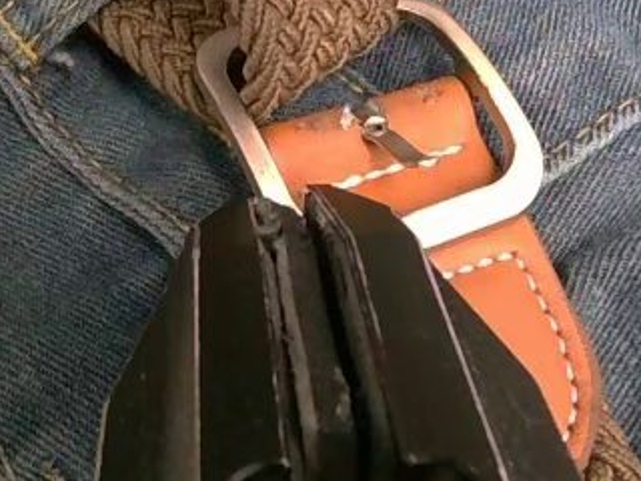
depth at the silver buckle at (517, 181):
11.2 centimetres
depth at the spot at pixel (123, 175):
11.5 centimetres
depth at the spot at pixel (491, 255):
10.7 centimetres
